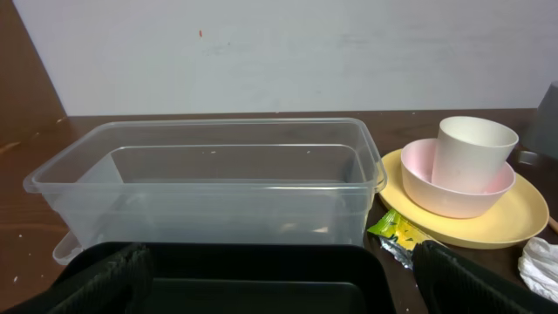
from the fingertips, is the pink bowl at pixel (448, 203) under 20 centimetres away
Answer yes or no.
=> no
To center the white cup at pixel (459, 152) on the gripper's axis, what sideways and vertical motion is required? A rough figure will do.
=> right 19 centimetres, down 5 centimetres
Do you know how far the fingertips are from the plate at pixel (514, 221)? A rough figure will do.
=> approx. 33 centimetres
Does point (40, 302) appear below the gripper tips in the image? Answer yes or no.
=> yes
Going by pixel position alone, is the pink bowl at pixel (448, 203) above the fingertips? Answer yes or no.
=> yes
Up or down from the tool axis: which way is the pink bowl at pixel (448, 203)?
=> down
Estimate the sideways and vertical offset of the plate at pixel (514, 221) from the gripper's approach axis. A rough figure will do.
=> right 26 centimetres, down 12 centimetres
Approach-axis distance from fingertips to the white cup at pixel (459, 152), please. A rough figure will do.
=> approx. 20 centimetres
